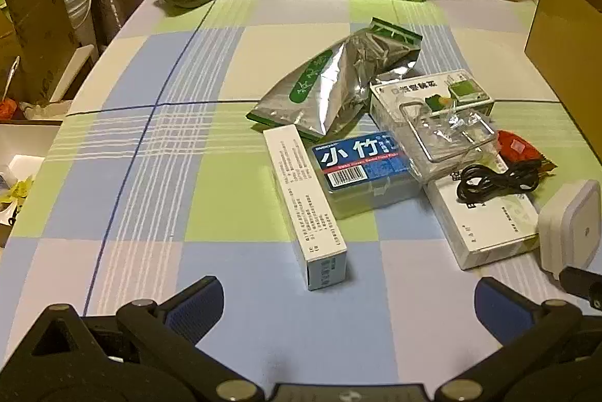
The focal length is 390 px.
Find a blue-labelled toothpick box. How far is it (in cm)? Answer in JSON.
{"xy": [363, 173], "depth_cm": 27.8}
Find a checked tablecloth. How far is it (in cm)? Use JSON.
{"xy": [265, 343], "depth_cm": 22.1}
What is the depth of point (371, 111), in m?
0.36
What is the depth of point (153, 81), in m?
0.40
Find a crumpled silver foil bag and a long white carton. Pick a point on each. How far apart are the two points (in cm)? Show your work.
Crumpled silver foil bag: pixel (342, 80), depth ~ 34.1 cm
Long white carton: pixel (306, 209), depth ~ 24.4 cm
Gap in the image plane ~ 11.3 cm
Depth gap = 34.1 - 24.4 = 9.7 cm
Distance = sqrt(gap in the image plane**2 + depth gap**2) = sqrt(11.3**2 + 9.7**2) = 14.9 cm
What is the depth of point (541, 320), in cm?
8.2
